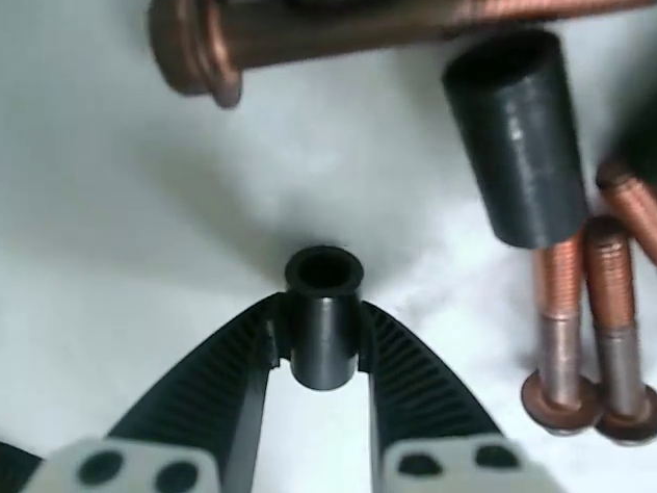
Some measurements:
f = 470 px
- Please tell me the depth of the small black sleeve located at (324, 310) as seen from the camera. Use centimetres. Tell me briefly.
- 10.7 centimeters, roughly.
- Which sits further from the lens, the surface at (305, 131) or the surface at (189, 295)? Tell me briefly.
- The surface at (189, 295), I'd say.
- Which object, the larger black sleeve located at (517, 143) or the surface at (47, 122), has more distance to the camera? Tell me briefly.
- The surface at (47, 122) is the more distant one.
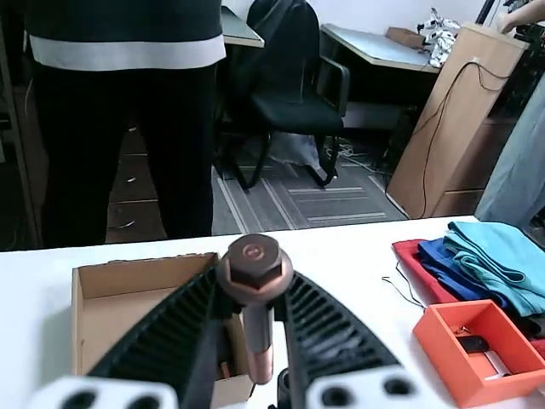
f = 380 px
- Please tell me the depth of the surface at (404, 227) as seen from the camera. Use centimetres. Tell me briefly.
- 65.3 centimeters, roughly.
- Which sits further from the lens, the surface at (295, 241) or the cardboard box located at (120, 302)? Tell me briefly.
- The surface at (295, 241), I'd say.
- Which object, the surface at (28, 161) or the surface at (399, 141), has more distance to the camera? Tell me briefly.
- The surface at (399, 141) is the more distant one.
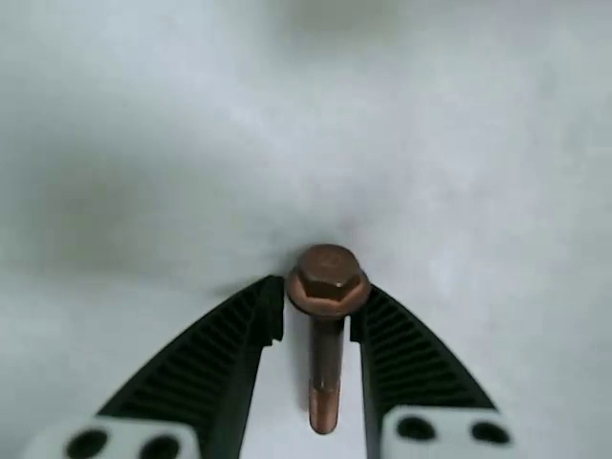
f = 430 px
- Please tell me the depth of the surface at (17, 169) as seen from the camera. Use centimetres. Tell me briefly.
- 10.9 centimeters, roughly.
- Which sits further from the lens, the surface at (82, 305) or the surface at (244, 161)? Tell me briefly.
- The surface at (82, 305), I'd say.
- Which object, the surface at (42, 368) or the surface at (437, 191), has more distance to the camera? Tell me briefly.
- The surface at (42, 368) is the more distant one.
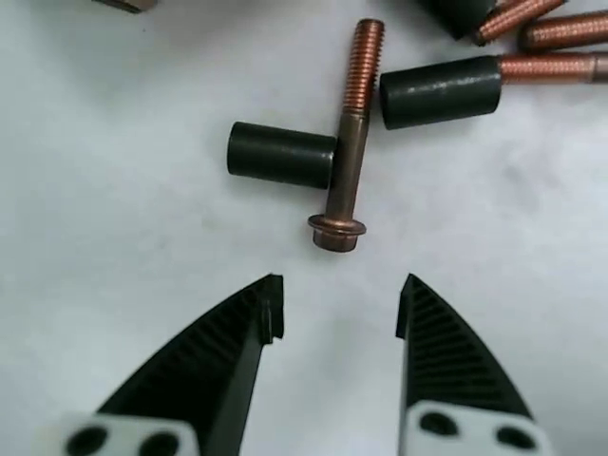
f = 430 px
- Please tell me the depth of the loose black sleeve located at (281, 154) as seen from the camera. Use centimetres. Tell me briefly.
- 14.0 centimeters, roughly.
- Which sits further from the lens, the surface at (198, 387) or the surface at (425, 37)? Tell me briefly.
- The surface at (425, 37), I'd say.
- Which object, the surface at (575, 132) or the surface at (497, 378), has more distance to the camera? Tell me briefly.
- The surface at (575, 132) is the more distant one.
